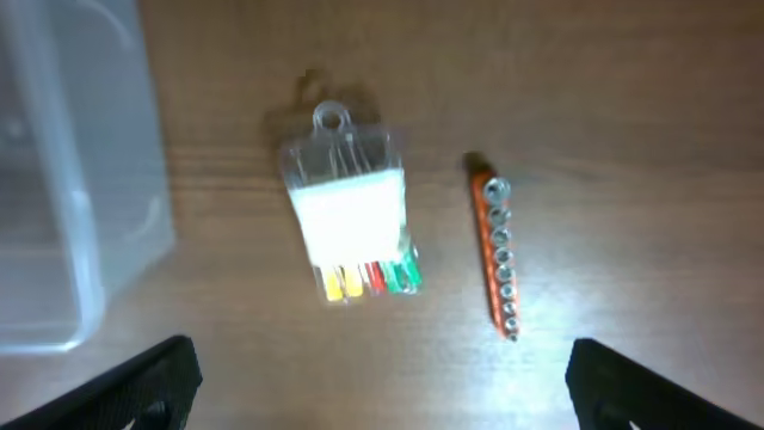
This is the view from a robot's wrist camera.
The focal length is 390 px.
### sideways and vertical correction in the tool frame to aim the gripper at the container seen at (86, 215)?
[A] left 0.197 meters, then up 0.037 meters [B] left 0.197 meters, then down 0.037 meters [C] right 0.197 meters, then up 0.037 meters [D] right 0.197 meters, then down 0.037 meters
B

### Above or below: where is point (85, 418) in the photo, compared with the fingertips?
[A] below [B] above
A

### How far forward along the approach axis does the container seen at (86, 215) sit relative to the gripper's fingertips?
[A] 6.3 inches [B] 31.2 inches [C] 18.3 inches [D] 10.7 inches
A

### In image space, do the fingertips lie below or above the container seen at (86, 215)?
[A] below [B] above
A

